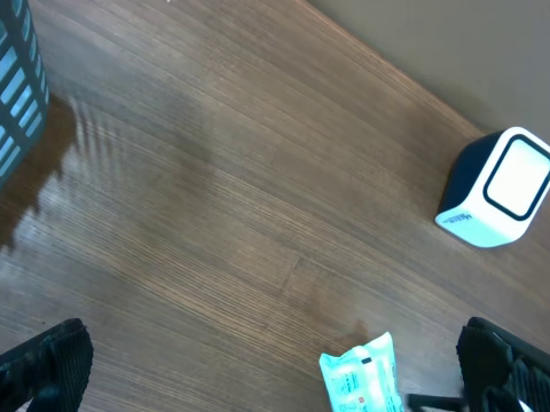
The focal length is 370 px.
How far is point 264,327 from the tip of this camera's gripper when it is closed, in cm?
28.6

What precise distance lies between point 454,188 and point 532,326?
0.707 feet

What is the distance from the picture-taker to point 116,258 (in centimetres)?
33.8

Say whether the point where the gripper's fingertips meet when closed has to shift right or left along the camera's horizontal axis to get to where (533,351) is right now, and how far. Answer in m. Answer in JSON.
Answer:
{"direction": "right", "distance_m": 0.052}

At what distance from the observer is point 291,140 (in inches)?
16.32

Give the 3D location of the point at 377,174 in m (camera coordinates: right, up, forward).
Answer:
(0.122, 0.037, 0.441)

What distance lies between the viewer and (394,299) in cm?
41.8

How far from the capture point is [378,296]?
412 millimetres

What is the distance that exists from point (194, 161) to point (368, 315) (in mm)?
248

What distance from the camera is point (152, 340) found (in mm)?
335

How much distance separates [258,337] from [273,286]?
5.1cm

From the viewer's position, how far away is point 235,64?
41.0cm

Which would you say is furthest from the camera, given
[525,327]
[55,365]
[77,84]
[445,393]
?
[525,327]

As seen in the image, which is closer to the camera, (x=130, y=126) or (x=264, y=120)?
(x=130, y=126)

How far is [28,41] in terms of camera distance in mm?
230

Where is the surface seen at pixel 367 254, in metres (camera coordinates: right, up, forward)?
(0.104, -0.055, 0.418)

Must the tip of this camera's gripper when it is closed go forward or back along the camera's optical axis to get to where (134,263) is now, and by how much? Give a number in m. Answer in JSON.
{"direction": "forward", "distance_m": 0.247}

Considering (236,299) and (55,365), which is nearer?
(55,365)

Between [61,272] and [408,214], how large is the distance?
1.214ft

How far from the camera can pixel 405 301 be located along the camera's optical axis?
42.1 cm

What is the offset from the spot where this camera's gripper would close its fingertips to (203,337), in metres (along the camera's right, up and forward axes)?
(-0.067, -0.089, 0.253)

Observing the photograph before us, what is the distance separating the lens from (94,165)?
0.346 m

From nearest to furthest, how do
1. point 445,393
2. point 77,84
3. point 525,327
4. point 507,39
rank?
point 77,84 → point 507,39 → point 445,393 → point 525,327

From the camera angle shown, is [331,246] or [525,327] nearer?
[331,246]

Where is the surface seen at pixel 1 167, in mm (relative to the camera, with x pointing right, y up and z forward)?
(-204, 29, 277)

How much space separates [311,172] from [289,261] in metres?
0.102

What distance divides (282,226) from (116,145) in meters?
0.182
